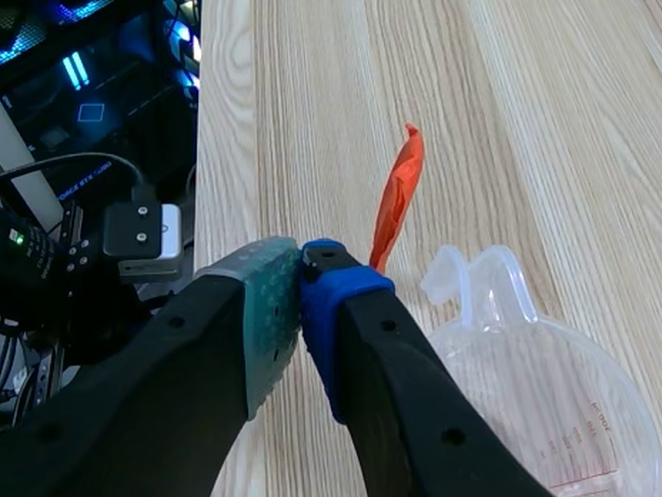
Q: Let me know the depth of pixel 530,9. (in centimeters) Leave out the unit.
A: 43.4
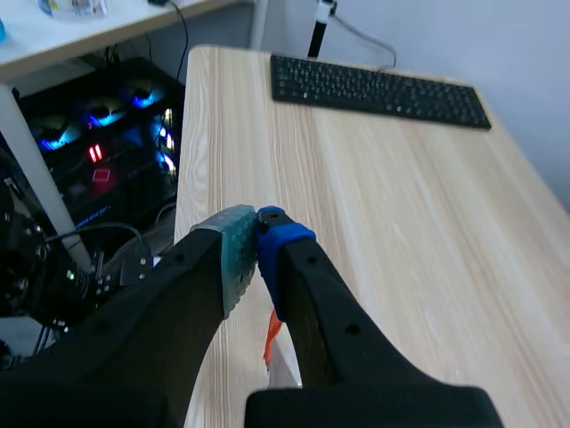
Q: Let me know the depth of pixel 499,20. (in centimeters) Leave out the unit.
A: 64.5
